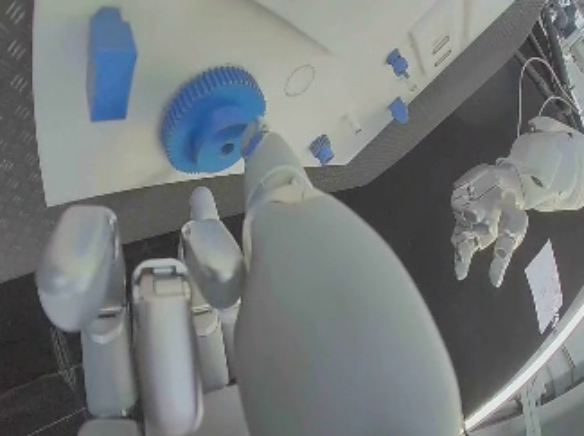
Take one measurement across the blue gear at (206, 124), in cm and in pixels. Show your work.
Actual size: about 5.6 cm
Edge pixels: (182, 171), (237, 68)
Size in the image = sqrt((237 - 182)^2 + (171 - 68)^2) = 117 px
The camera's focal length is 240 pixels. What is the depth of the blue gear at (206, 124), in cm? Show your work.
Distance = focal length * actual size / size in the image = 240 * 5.6 / 117 = 11.5 cm
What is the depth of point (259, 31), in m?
0.10
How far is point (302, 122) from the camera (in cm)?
20.3
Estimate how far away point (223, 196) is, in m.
0.24
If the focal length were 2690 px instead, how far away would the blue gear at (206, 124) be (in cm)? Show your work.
Distance = focal length * actual size / size in the image = 2690 * 5.6 / 117 = 128.8 cm
